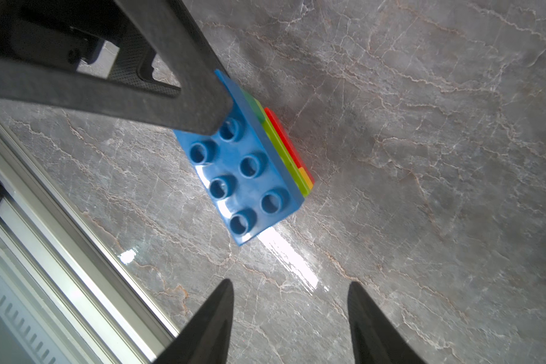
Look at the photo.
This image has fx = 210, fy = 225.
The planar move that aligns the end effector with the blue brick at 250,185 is 1.7 centimeters left and 4.4 centimeters up.
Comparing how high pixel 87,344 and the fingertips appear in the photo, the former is lower.
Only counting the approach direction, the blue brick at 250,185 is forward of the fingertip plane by 1.7 centimeters.
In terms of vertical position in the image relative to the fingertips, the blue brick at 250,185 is further up.
